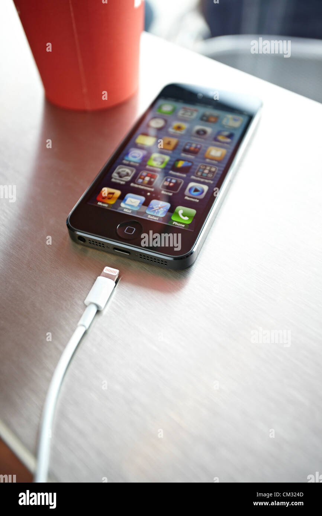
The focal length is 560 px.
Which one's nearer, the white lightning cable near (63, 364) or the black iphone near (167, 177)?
The white lightning cable sits closer.

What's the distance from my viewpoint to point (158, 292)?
I'd estimate 25.5 centimeters.

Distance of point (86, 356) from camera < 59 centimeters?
yes

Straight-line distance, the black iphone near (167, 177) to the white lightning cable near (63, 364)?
approx 11.1 centimeters

